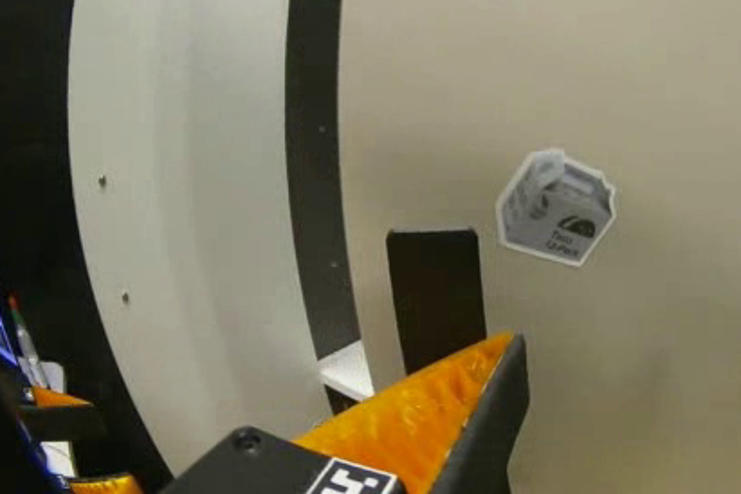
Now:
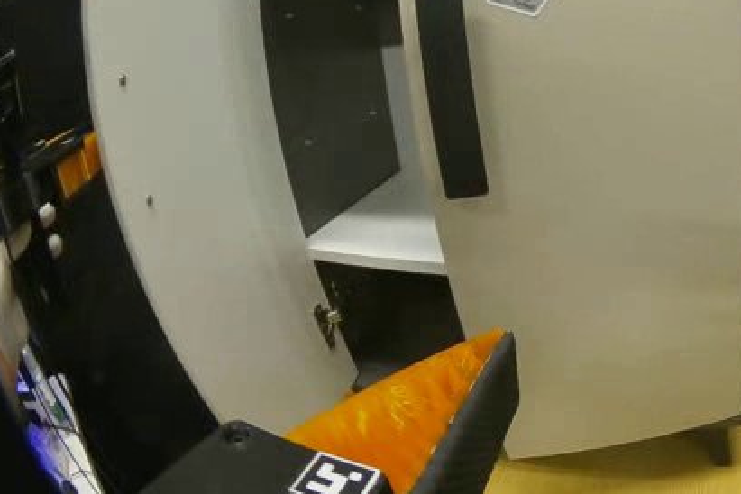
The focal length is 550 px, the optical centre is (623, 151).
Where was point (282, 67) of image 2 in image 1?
[312, 183]
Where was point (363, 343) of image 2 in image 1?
hidden
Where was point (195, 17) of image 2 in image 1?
[213, 118]
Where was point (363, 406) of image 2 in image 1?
on the gripper
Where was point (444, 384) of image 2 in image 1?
on the gripper
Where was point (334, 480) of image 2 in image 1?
on the gripper
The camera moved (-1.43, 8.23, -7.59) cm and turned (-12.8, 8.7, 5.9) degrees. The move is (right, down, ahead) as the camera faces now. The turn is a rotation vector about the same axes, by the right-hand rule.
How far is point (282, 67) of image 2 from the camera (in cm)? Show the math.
Same point in image 1: (312, 183)
Lens distortion: too large to triangulate
Depth ≈ 56.1 cm
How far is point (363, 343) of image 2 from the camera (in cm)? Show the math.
Same point in image 1: hidden, so can't triangulate
Depth ≈ 68.9 cm
